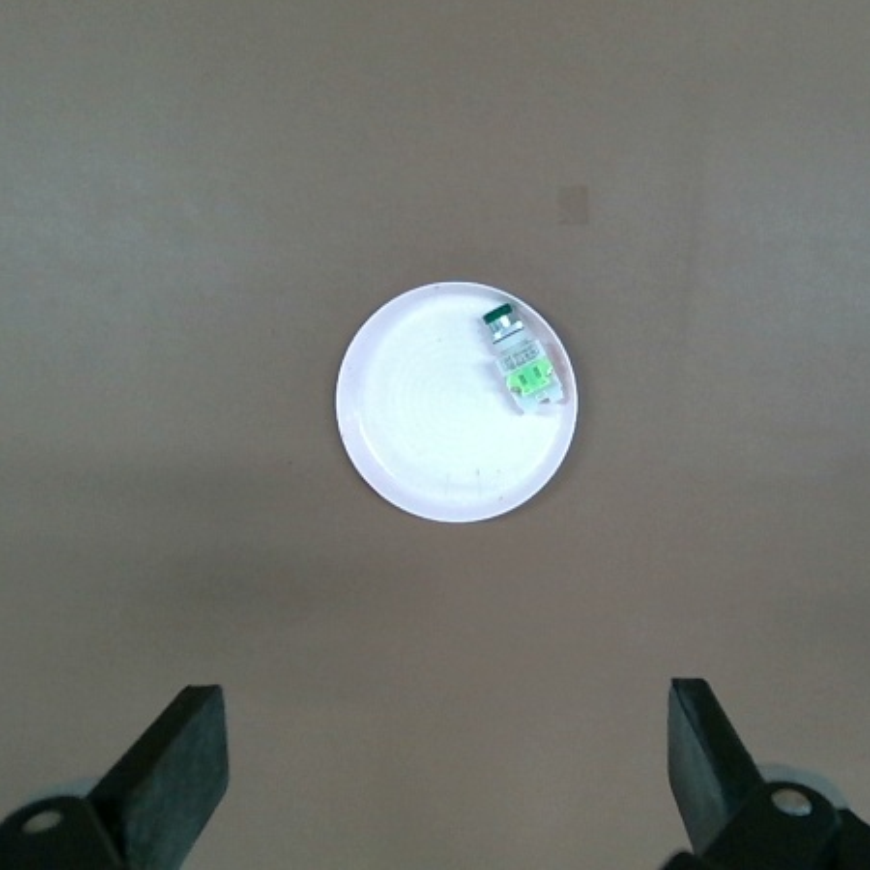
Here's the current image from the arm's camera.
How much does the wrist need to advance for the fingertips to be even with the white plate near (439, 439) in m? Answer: 0.426 m more.
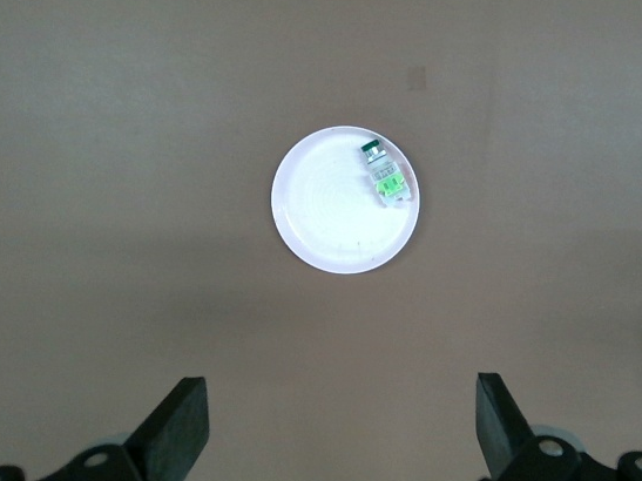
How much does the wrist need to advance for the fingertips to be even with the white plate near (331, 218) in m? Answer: 0.420 m more.
